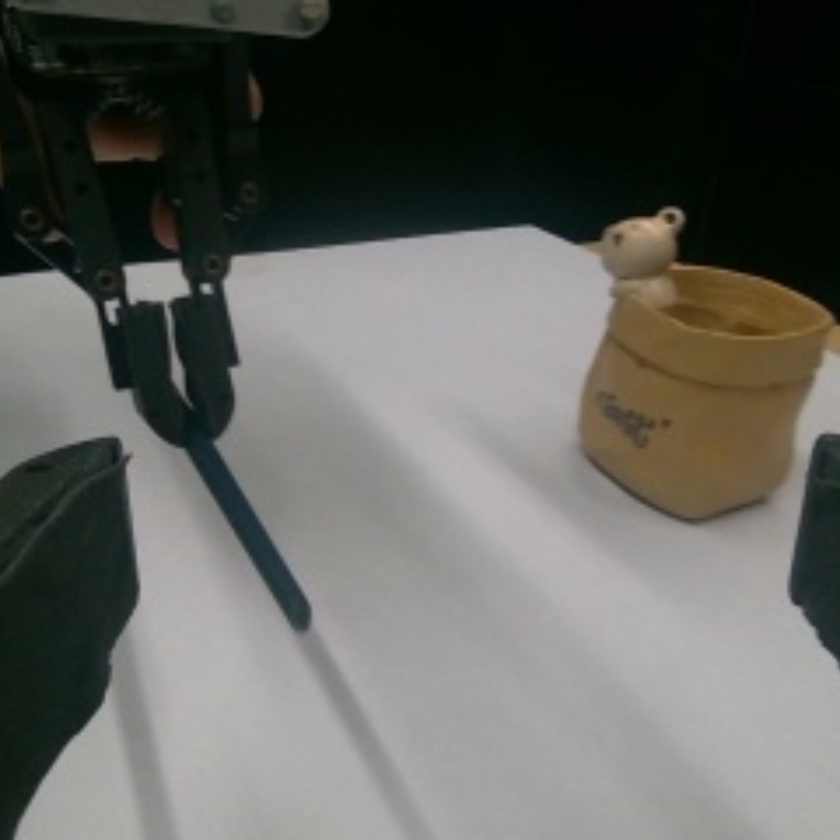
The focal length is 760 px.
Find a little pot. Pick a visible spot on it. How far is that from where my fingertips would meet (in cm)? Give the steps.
Where the fingertips would meet: pixel (454, 464), depth ≈ 11.2 cm
Little pot: pixel (701, 411), depth ≈ 27.0 cm
Forward = object depth - fingertip depth = 27.0 - 11.2 = 15.8 cm
Right of the fingertips ≈ 10.0 cm
Down from the fingertips ≈ -1.0 cm
Total distance = √(forward² + right² + down²) = √(15.8² + 10.0² + (-1.0)²) = 18.7 cm
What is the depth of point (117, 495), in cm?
8.8
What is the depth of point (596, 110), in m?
1.311
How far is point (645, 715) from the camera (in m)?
0.210
